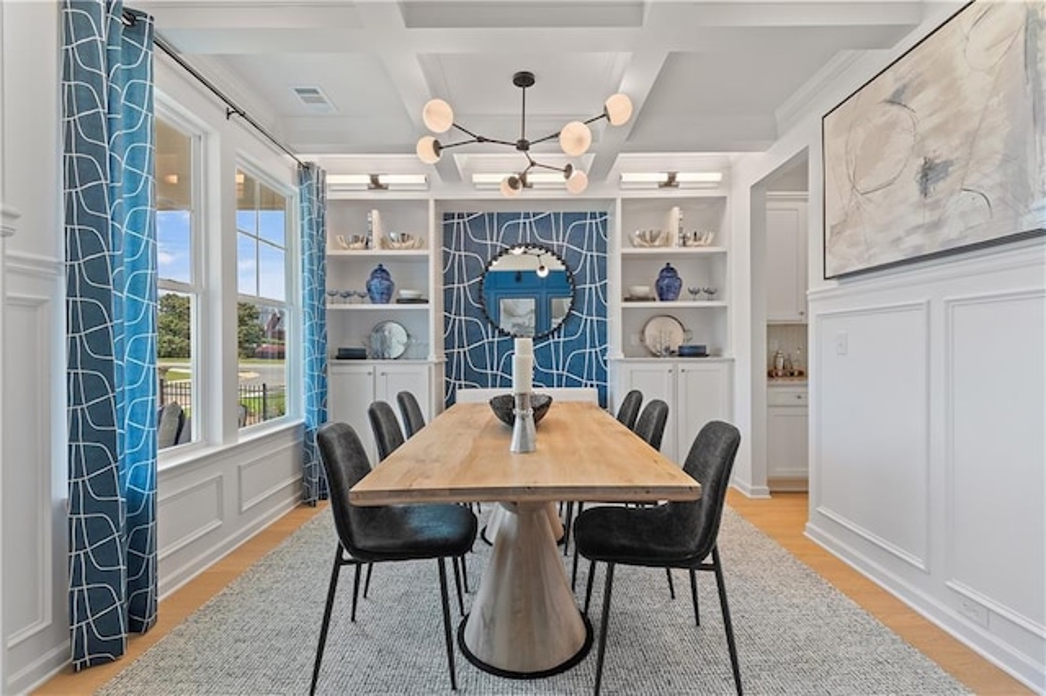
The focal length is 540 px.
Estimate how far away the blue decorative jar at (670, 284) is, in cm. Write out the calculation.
Edge pixels: (668, 262), (668, 301)
Physical span: about 34.2 cm
Span in pixels = 301 - 262 = 39 px
Distance = focal length * physical span / span in pixels = 540 * 34.2 / 39 = 473.5 cm
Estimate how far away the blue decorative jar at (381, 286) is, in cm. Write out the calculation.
Edge pixels: (380, 263), (380, 304)
Physical span: about 35.4 cm
Span in pixels = 304 - 263 = 41 px
Distance = focal length * physical span / span in pixels = 540 * 35.4 / 41 = 466.2 cm
